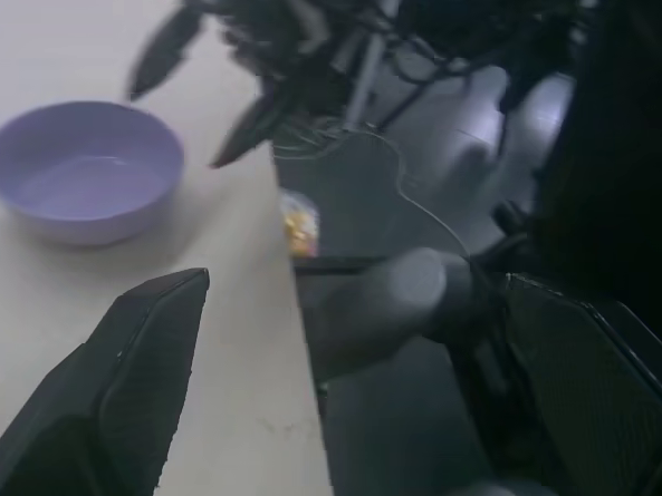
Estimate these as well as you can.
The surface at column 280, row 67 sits 28 centimeters from the camera.
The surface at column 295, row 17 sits 26 centimeters from the camera.
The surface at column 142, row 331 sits 7 centimeters from the camera.
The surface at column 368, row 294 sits 54 centimeters from the camera.
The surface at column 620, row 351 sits 7 centimeters from the camera.
